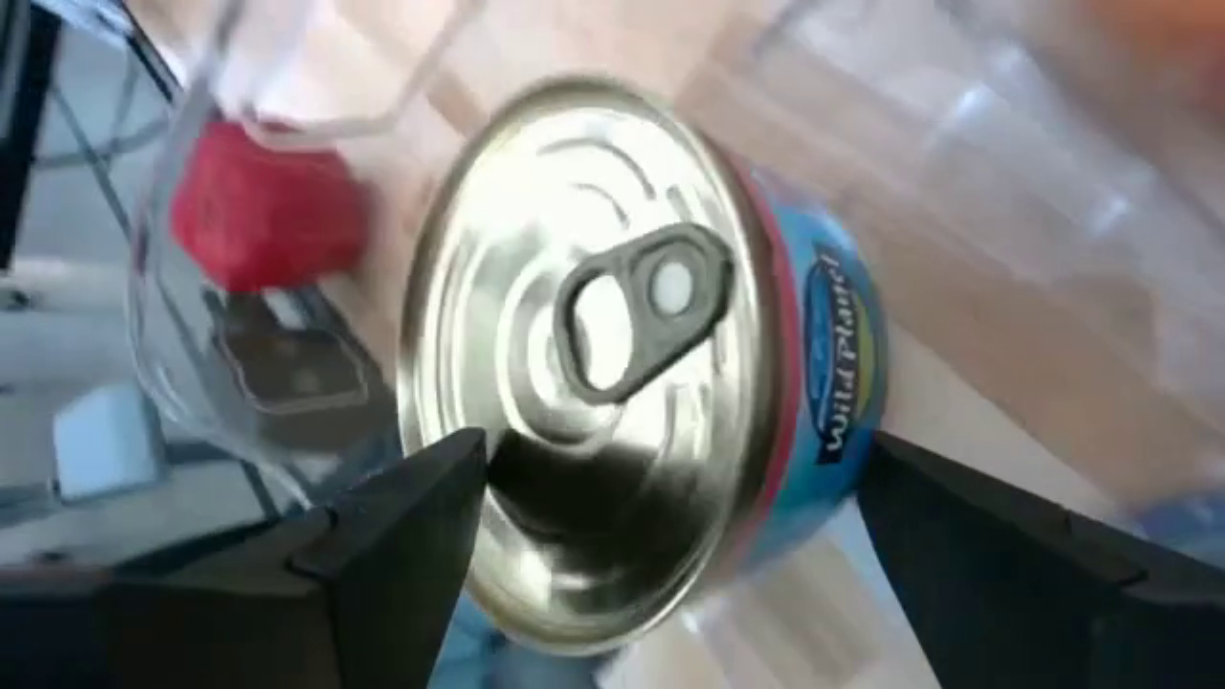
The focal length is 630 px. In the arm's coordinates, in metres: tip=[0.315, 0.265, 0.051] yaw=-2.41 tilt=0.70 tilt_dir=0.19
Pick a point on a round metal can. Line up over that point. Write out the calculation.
Round metal can: pixel (644, 332)
Where the gripper would land: (673, 452)
Offset right in the image ≈ 0.005 m, after correcting for the viewing angle (in raw pixels, the point is left of the landing spot)
Offset up in the image ≈ 0.021 m
Image right, in the arm's axes = (cos(yaw), sin(yaw)) = (cos(-2.41), sin(-2.41)) = (-0.744, -0.668)
Image up, in the arm's axes = (-sin(yaw), cos(yaw)) = (0.668, -0.744)
Move = offset right × image right + offset up × image up = 0.005 × (-0.744, -0.668) + 0.021 × (0.668, -0.744) = (0.010, -0.019) m
New position = tip + move = (0.315, 0.265) + (0.010, -0.019) = (0.325, 0.246) m
Distance to move = √(0.010² + (-0.019)²) = 0.021 m
Lined up already (within 0.02 m)? 0.021 ≥ 0.02, so no
